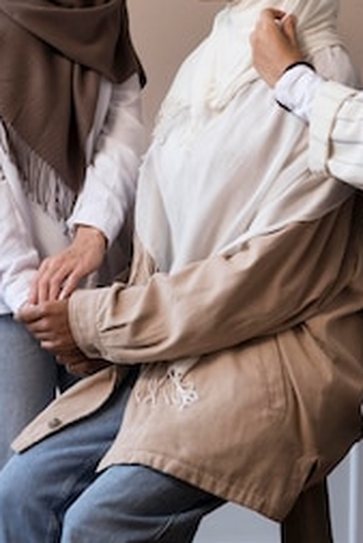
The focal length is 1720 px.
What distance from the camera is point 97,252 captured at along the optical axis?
254 cm

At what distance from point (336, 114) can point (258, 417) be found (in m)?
0.40

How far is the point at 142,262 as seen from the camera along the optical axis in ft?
7.91

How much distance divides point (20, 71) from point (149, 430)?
25.9 inches

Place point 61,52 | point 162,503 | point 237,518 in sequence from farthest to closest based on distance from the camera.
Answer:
point 237,518 > point 61,52 > point 162,503

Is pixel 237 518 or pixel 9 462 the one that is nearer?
pixel 9 462

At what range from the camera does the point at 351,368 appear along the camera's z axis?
2305 millimetres

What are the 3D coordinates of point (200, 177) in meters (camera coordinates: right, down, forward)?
(0.03, -0.13, 2.31)

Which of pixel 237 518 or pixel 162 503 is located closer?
pixel 162 503

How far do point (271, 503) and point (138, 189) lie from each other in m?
0.51

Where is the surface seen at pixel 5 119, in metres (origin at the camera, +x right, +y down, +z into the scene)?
(-0.27, -0.23, 2.60)

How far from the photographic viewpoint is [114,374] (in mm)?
2403

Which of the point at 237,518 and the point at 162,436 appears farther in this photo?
the point at 237,518

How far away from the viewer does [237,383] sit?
2.25 m

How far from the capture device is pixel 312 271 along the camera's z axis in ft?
7.52

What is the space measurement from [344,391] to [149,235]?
36 centimetres

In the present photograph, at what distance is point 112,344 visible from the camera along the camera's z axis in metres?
2.31

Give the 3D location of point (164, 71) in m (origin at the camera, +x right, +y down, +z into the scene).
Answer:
(-0.03, -0.37, 3.22)

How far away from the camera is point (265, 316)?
2.26 metres

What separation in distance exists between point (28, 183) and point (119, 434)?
0.49m

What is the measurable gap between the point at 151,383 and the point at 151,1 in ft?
3.62

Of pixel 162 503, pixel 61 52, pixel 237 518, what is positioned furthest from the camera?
pixel 237 518

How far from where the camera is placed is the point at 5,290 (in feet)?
8.30
